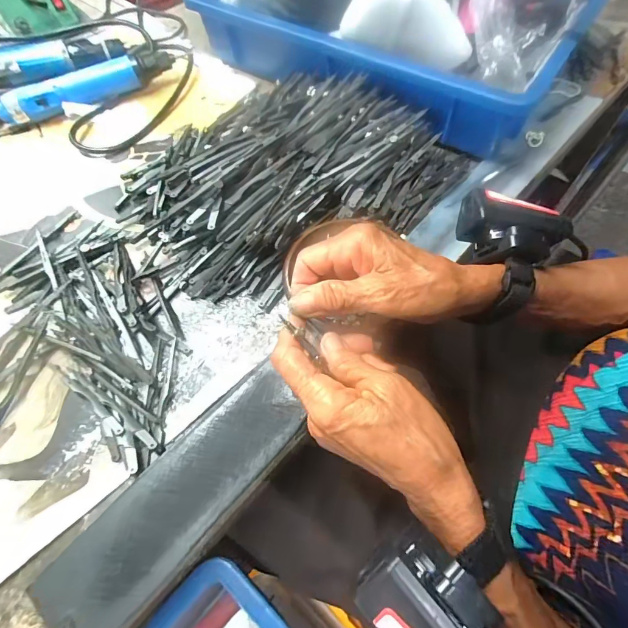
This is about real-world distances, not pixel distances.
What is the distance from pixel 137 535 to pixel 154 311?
17.2 centimetres

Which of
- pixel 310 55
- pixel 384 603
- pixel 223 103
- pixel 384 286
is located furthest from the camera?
pixel 223 103

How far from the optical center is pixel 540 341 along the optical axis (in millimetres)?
345

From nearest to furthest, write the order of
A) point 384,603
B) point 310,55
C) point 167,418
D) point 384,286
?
point 384,603 < point 384,286 < point 167,418 < point 310,55

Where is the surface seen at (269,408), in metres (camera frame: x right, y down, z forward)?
(-0.032, 0.070, 0.277)

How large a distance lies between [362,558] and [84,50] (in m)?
0.645

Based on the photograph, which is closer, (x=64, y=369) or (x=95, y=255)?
(x=64, y=369)

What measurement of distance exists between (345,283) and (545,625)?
0.665 feet

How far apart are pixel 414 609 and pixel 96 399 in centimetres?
25.3

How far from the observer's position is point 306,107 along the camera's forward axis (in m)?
0.379

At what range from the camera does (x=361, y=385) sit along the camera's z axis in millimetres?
203

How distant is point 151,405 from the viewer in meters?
0.291

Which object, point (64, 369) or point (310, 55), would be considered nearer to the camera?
point (64, 369)

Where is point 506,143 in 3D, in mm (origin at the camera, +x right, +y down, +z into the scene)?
(205, -181, 393)

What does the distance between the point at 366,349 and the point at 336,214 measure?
0.165 metres

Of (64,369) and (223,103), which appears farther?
(223,103)

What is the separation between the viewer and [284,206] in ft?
1.120

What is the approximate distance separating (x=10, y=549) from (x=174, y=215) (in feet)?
0.880

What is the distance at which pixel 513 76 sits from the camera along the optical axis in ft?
1.251

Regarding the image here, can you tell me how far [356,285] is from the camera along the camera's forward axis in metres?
0.226

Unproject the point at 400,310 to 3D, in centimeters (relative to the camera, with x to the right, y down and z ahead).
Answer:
(5.2, -0.2, 22.1)

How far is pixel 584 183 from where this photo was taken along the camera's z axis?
0.667 meters

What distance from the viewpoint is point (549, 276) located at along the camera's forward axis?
0.254m
